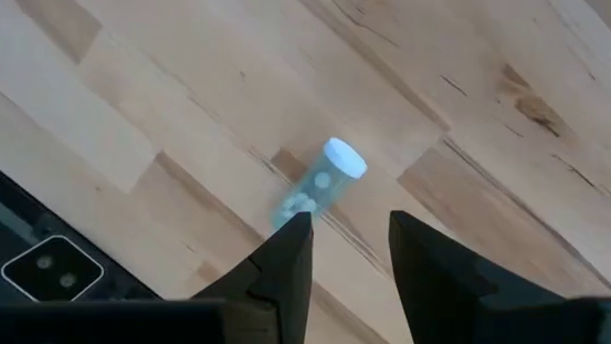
<question>How far forward is the white cap, measured from the fingertips along where the gripper points?</question>
<answer>9.9 cm.</answer>
